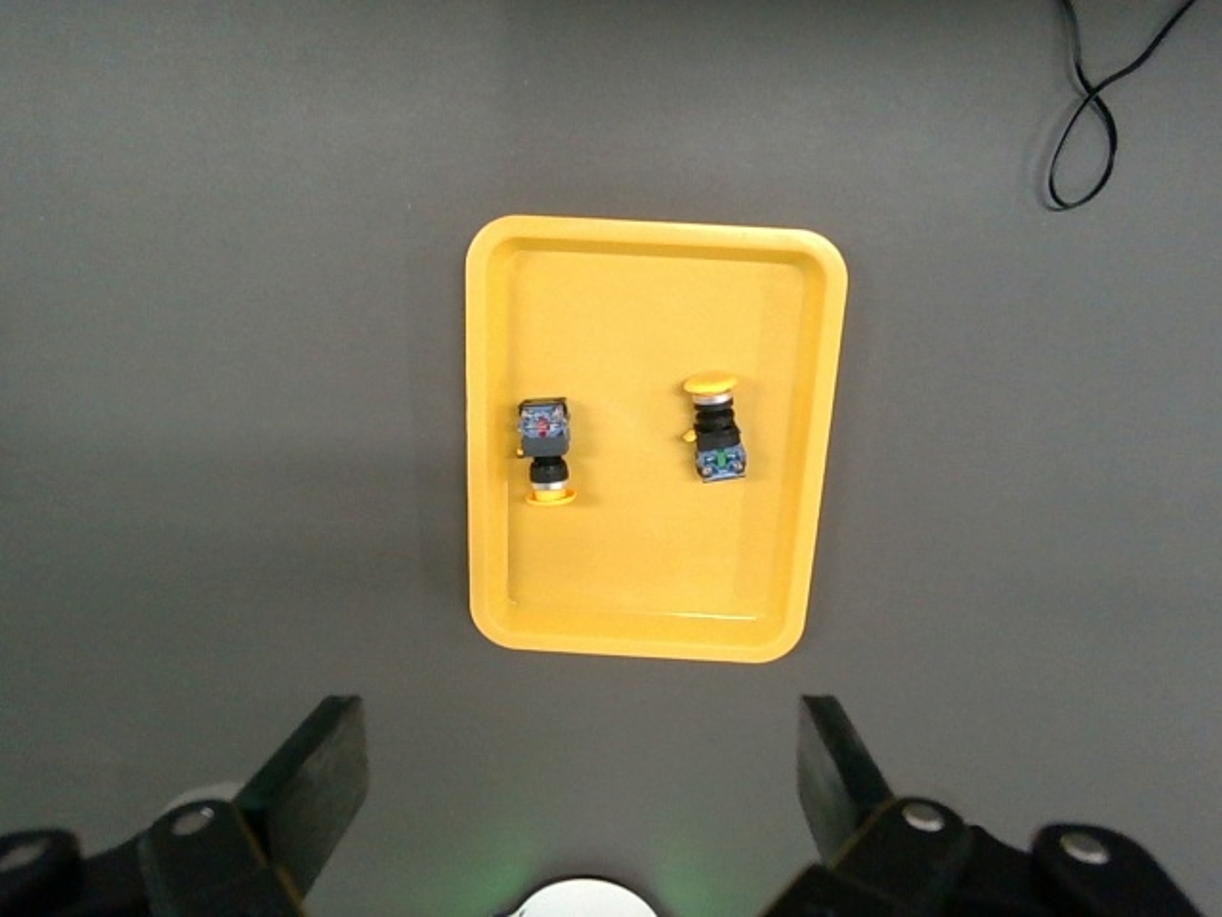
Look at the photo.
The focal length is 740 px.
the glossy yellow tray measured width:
262 mm
